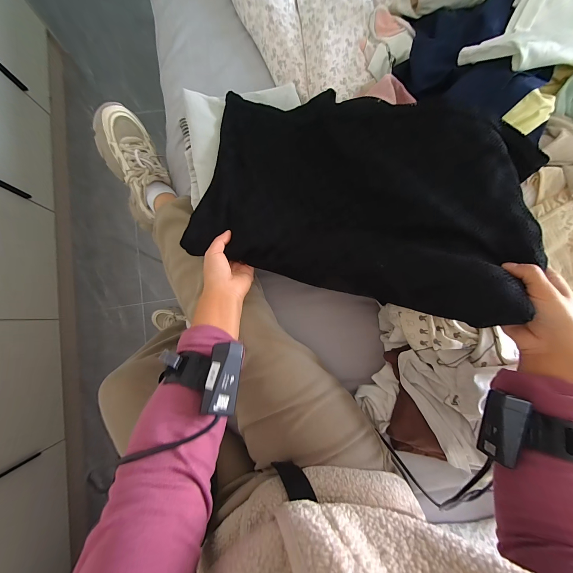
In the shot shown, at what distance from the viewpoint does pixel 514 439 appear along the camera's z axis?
247 millimetres

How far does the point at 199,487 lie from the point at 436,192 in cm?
41.9

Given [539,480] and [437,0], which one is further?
[437,0]

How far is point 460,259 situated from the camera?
0.926 feet

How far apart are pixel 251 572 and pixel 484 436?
0.831 feet

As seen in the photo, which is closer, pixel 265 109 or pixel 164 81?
pixel 265 109

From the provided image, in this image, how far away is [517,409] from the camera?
0.812 ft

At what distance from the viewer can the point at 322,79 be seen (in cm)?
47.1

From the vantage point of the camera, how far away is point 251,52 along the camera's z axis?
1.724 ft

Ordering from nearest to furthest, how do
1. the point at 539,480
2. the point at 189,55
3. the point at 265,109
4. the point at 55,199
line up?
the point at 539,480
the point at 265,109
the point at 189,55
the point at 55,199

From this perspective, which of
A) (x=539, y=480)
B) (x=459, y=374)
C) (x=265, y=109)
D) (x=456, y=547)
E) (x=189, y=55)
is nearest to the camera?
(x=456, y=547)

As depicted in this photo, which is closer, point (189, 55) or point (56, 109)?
point (189, 55)

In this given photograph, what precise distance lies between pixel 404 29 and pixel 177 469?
765 millimetres

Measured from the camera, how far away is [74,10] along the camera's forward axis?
983 millimetres

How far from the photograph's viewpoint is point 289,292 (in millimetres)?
489

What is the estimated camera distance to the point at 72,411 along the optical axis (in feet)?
2.857

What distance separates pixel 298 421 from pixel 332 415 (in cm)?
5.3

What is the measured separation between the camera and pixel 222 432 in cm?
27.4

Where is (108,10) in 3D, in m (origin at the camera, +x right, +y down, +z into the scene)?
(-0.745, -1.154, 1.040)

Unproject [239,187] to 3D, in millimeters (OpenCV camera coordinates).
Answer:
(-78, -163, 409)

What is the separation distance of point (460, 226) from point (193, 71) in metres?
0.578

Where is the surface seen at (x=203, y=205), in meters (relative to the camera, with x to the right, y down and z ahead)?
(-0.137, -0.133, 0.409)

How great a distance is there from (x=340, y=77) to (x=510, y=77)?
0.875 ft
